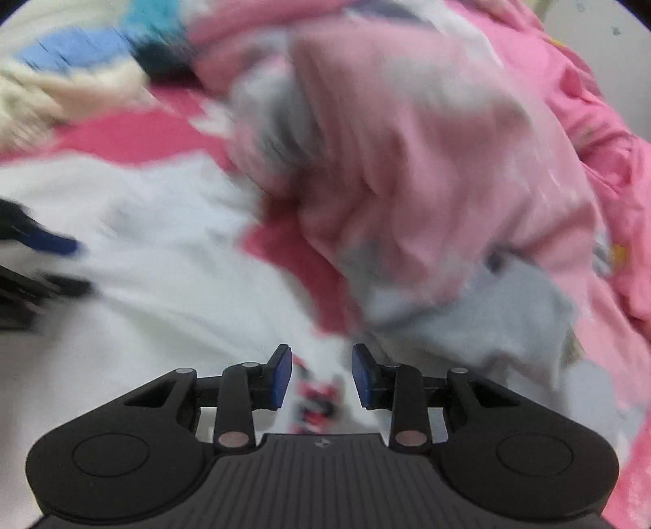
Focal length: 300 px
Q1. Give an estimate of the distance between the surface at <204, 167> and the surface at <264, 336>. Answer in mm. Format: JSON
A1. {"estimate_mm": 158}

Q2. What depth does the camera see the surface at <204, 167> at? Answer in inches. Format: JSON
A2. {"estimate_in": 9.2}

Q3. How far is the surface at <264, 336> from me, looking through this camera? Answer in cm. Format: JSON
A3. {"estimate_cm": 17.3}

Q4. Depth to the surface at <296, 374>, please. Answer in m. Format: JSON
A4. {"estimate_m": 0.165}

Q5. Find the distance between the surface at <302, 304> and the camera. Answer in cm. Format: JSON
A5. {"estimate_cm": 19.4}

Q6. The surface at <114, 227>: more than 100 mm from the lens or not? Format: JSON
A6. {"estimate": true}

